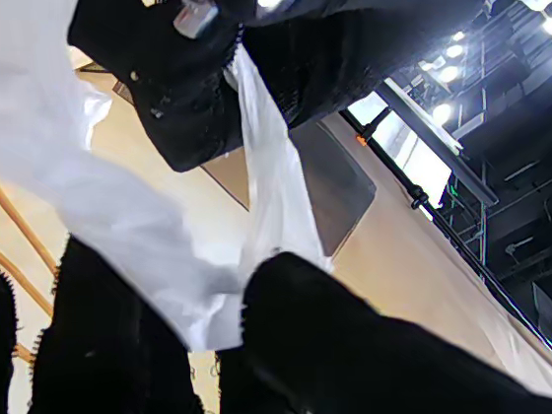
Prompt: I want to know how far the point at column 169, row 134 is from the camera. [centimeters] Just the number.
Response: 14.2

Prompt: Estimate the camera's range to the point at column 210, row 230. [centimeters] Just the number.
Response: 66.7

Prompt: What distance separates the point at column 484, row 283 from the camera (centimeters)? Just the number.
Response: 103.8

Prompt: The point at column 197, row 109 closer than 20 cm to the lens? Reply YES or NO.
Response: YES.

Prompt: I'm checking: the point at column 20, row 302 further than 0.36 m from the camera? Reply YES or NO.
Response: YES.

